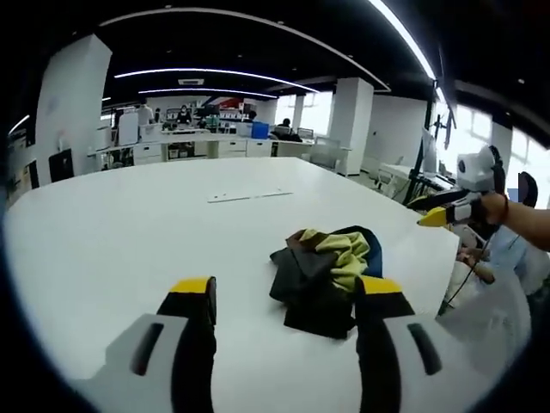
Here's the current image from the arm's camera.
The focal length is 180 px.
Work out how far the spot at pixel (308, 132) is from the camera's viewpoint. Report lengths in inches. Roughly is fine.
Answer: 183
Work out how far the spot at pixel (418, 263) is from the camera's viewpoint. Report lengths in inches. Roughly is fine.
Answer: 13
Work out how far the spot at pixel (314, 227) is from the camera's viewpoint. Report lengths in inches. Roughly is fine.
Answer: 17
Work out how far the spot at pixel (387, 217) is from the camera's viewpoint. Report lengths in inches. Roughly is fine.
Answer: 22
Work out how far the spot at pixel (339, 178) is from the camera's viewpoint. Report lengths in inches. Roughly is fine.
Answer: 37
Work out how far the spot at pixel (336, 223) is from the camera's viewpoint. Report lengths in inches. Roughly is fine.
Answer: 19
